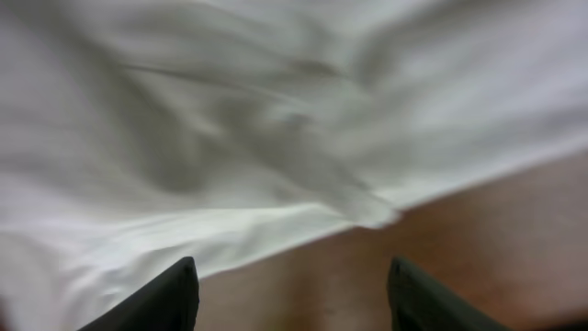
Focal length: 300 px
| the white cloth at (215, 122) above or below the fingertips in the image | above |
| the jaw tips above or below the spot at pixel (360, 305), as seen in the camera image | above |
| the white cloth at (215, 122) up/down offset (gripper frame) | up 0.03 m |
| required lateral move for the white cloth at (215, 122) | left |
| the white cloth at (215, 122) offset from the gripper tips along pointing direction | 0.06 m |
